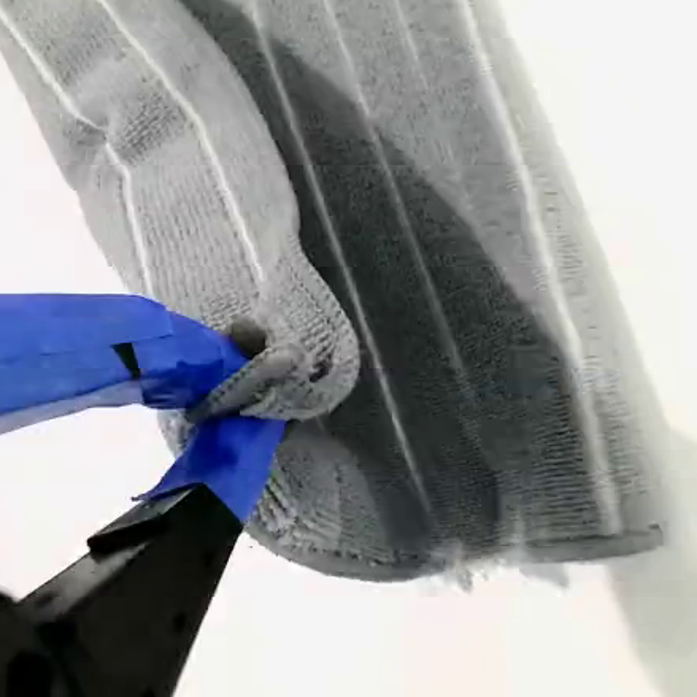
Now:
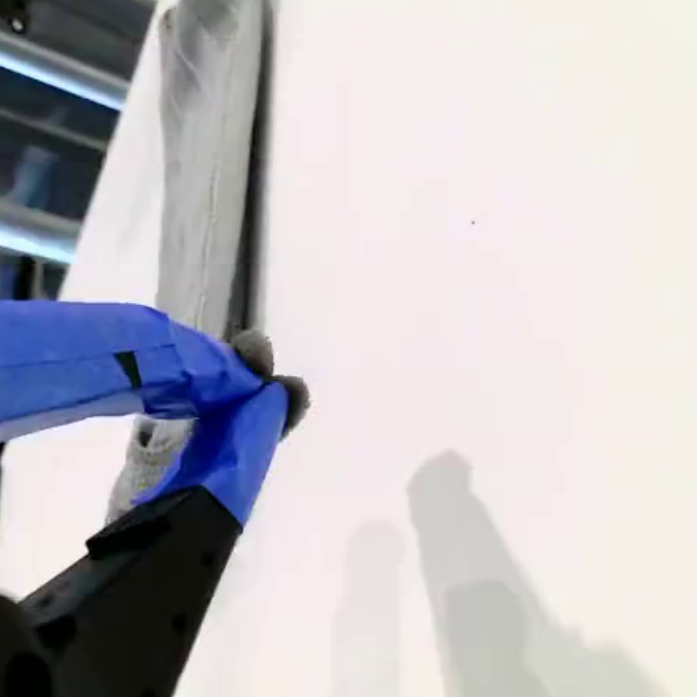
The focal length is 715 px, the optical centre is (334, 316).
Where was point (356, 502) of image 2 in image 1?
out of view
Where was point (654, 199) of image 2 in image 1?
out of view
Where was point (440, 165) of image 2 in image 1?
out of view
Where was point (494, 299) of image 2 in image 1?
out of view
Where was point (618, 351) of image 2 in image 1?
out of view
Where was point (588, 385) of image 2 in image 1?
out of view
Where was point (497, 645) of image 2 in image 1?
out of view
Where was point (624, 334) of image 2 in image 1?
out of view
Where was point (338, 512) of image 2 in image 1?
out of view
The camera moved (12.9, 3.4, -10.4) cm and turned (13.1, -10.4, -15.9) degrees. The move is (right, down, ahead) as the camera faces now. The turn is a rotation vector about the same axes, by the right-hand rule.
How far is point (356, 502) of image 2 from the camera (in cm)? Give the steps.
Same point in image 1: out of view, so can't triangulate
Depth by eye ~ 15.8 cm
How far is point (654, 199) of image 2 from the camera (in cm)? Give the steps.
Same point in image 1: out of view, so can't triangulate
Depth by eye ~ 11.0 cm
